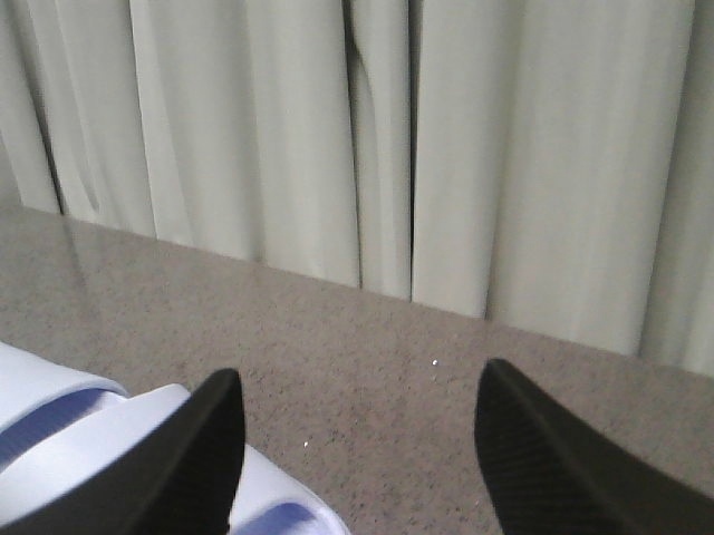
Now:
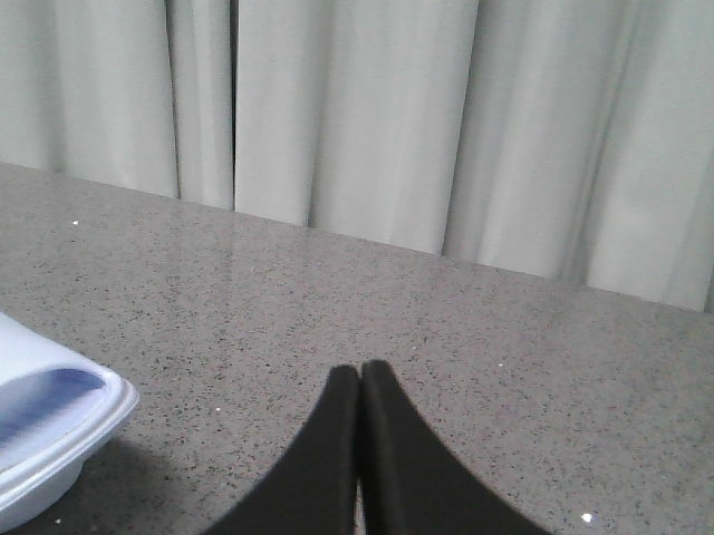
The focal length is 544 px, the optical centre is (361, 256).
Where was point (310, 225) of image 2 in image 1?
[488, 317]
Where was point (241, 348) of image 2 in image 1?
[430, 484]
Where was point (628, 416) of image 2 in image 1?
out of view
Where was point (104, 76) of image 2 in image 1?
[297, 181]
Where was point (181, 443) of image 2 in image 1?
out of view
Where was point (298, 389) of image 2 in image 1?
out of view
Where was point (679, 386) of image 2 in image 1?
out of view
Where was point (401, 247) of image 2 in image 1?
[590, 346]
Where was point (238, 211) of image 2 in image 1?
[415, 301]
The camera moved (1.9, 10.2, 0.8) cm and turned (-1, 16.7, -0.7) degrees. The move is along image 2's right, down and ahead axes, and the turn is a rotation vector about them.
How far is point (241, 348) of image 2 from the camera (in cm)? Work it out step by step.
Match in image 1: (430, 484)
Lens distortion: small
Corrected for the turn = (430, 484) rotated by (1, -16.7, 0.7) degrees = (268, 474)
Parallax in y = 474 − 348 = 126 px
Pixels from centre = 474 − 256 = 218 px
Depth = (focal length × move down − pixels from centre × move ahead) / parallax = (544 × 10.2 − 218 × 0.8) / 126 = (5548.8 − 174.4) / 126 = 5374.4 / 126 = 42.7 cm
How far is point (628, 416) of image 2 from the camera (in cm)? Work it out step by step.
Match in image 1: out of view, so can't triangulate
Estimated depth ≈ 42.3 cm
